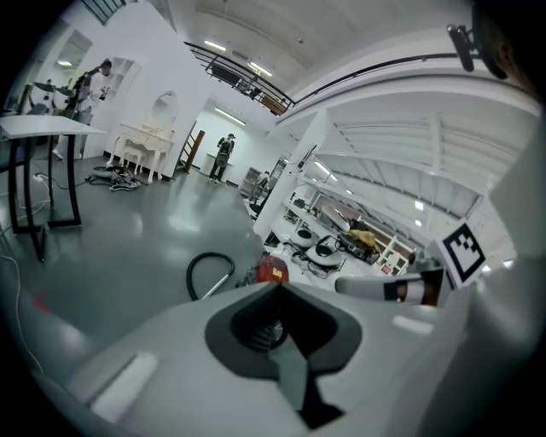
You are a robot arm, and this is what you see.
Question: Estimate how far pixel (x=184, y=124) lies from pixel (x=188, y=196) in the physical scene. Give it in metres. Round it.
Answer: The distance is about 1.37 metres.

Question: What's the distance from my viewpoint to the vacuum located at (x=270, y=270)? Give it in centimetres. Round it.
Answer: It's roughly 77 centimetres from the lens.

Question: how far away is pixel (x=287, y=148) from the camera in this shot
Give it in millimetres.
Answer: Depth: 5472 millimetres.

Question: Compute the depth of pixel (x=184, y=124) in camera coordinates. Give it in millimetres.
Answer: Depth: 1739 millimetres.

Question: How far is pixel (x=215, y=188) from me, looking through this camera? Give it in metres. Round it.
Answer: 3.35 metres.

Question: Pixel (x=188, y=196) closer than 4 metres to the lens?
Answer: yes

